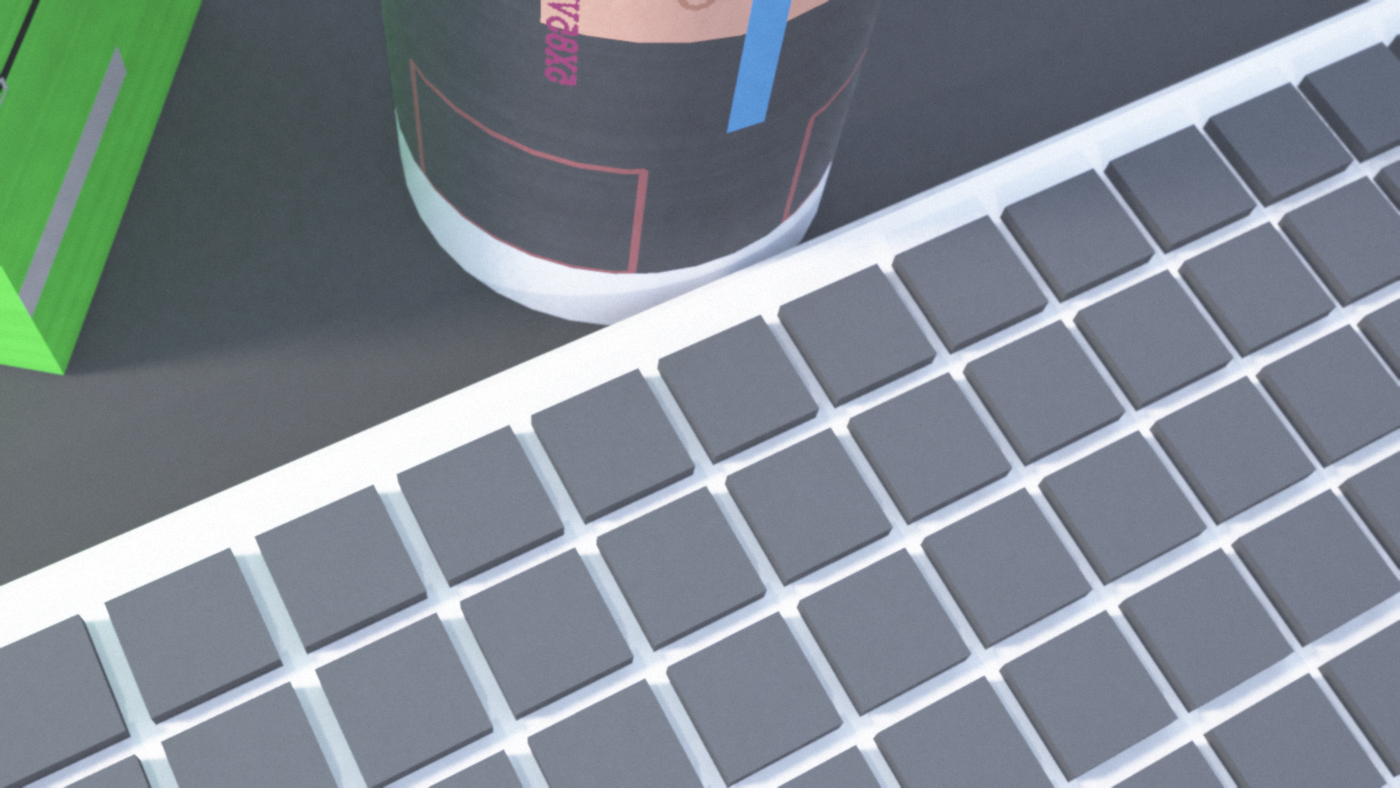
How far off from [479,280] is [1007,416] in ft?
0.261

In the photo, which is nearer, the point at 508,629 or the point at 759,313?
the point at 508,629

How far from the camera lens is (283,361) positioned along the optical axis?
226 millimetres

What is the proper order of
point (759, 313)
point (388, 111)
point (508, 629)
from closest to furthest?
point (508, 629) < point (759, 313) < point (388, 111)

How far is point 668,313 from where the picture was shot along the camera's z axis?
0.721 feet

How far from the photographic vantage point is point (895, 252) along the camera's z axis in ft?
0.748

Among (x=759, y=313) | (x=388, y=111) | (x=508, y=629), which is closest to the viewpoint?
(x=508, y=629)

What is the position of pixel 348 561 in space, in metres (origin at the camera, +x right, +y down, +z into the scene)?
(-0.044, 0.021, 0.196)

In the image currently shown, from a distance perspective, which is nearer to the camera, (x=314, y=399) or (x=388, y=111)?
(x=314, y=399)

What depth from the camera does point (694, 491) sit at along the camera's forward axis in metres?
0.205

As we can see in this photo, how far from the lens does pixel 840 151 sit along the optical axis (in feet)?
0.826

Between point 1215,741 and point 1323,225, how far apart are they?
82 millimetres

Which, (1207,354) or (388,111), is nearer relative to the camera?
(1207,354)

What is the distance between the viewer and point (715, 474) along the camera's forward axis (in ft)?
0.688

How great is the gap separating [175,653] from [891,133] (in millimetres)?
135

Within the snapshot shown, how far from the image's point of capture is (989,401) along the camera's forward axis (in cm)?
21.6

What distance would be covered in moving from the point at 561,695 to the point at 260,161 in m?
0.099

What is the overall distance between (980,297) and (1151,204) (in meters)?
0.032

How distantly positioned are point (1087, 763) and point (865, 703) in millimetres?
28

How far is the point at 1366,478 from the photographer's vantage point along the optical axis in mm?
216

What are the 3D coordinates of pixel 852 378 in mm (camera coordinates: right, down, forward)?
(21, -2, 215)

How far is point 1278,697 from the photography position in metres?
0.201

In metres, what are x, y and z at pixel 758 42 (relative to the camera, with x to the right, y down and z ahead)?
(0.007, -0.040, 0.180)
